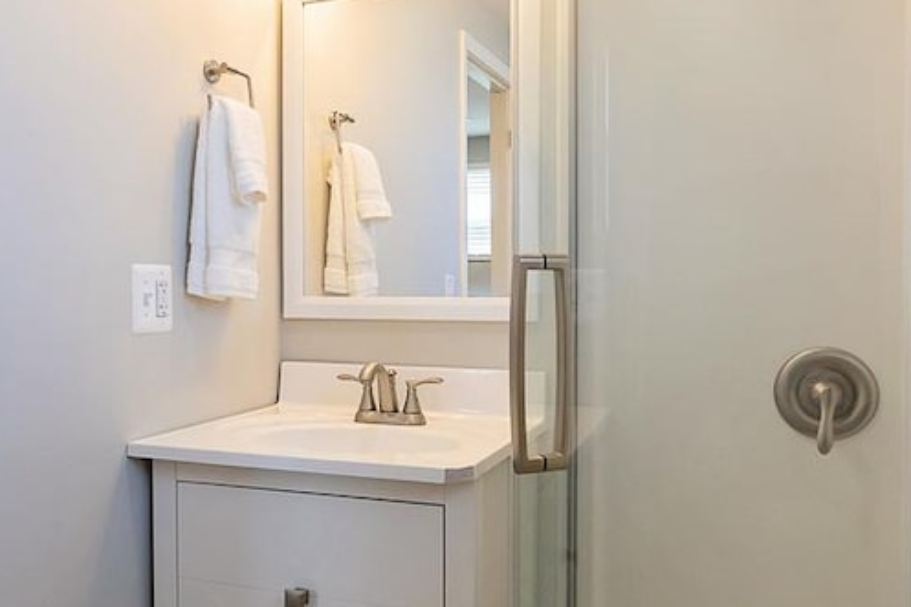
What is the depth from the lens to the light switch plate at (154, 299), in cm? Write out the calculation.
Opposite edges: (152, 264), (151, 334)
Physical size across the view ≈ 13.5 cm
Size in the image = √((152 - 151)² + (334 - 264)²) = 70 px
Focal length ≈ 790 px
Depth = focal length · physical size / size in the image = 790 · 13.5 / 70 = 152.4 cm
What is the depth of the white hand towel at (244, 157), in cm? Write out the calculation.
Opposite edges: (240, 101), (254, 203)
Physical size across the view ≈ 21.3 cm
Size in the image = √((254 - 240)² + (203 - 101)²) = 103 px
Depth = focal length · physical size / size in the image = 790 · 21.3 / 103 = 163.4 cm
